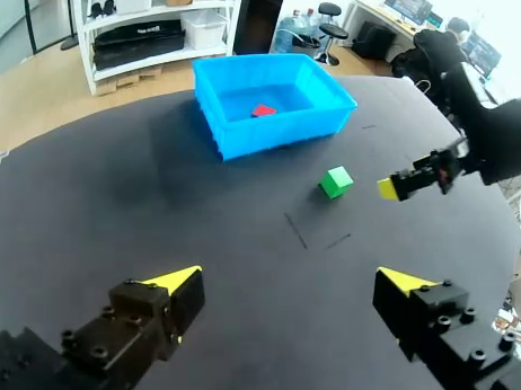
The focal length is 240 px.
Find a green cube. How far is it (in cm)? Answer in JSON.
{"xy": [336, 182], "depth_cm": 31.4}
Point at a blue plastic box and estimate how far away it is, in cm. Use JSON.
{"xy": [289, 82], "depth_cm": 45.9}
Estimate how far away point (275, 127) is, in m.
0.31
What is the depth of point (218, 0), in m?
1.22
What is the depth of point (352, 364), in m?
0.21
